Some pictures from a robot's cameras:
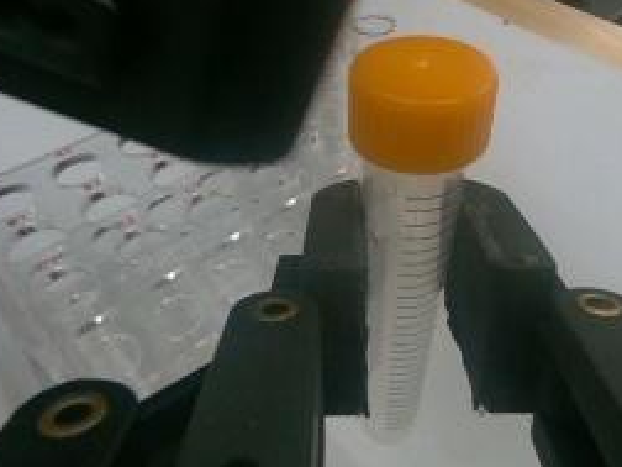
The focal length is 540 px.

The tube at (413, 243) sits 7.9 cm from the camera.
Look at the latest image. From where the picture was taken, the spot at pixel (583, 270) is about 23.3 cm away.
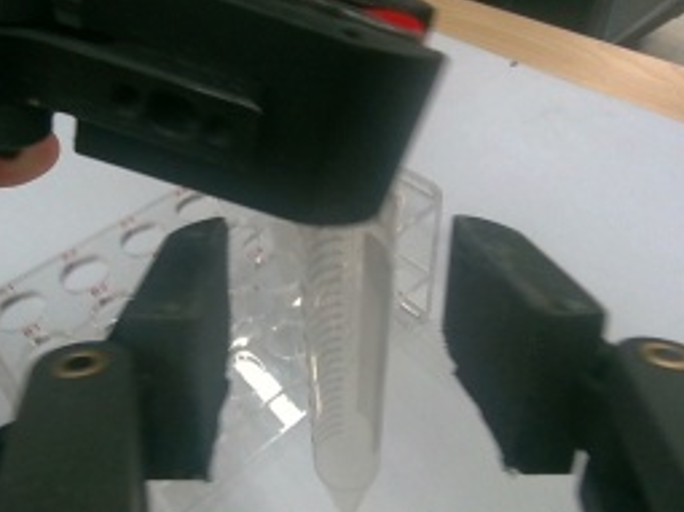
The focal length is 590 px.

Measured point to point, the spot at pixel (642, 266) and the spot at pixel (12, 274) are 31.0 cm apart.
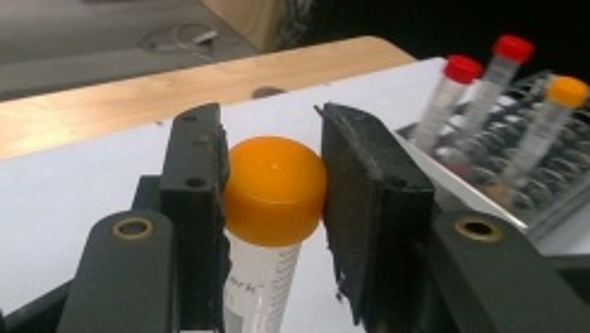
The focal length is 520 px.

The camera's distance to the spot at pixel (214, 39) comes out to 210.2 cm.
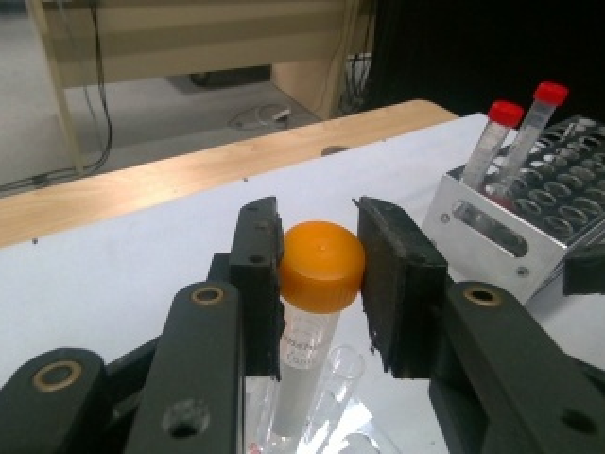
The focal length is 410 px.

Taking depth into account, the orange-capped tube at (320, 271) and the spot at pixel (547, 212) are 27.8 cm apart.
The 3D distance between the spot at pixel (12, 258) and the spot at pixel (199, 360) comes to 32.8 cm.
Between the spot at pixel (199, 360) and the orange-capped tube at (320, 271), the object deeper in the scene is the orange-capped tube at (320, 271).
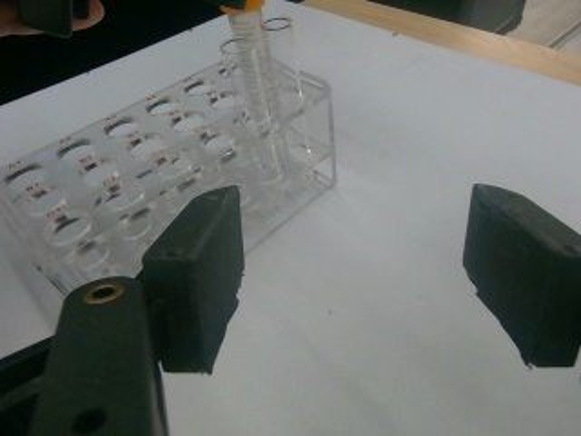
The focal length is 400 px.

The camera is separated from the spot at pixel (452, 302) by 19.1 cm.
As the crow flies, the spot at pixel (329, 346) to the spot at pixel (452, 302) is 6.6 cm.
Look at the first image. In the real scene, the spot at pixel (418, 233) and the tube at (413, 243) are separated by 0.2 cm, point to point.
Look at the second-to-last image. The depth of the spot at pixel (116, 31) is 128.5 cm.
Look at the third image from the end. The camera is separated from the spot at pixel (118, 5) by 215.9 cm.
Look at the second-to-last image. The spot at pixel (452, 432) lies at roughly 7.2 cm from the camera.
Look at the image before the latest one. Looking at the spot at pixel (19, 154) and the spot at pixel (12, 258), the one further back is the spot at pixel (19, 154).
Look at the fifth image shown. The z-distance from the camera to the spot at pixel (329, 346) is 18.5 cm.
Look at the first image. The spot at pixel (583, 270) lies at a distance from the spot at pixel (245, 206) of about 15.6 cm.
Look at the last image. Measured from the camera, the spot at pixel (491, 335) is 17.7 cm away.
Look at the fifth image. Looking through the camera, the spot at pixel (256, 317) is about 20.1 cm away.
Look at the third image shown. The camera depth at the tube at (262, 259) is 10.2 cm.
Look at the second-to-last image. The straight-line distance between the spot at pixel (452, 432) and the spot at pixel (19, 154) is 193.8 cm.
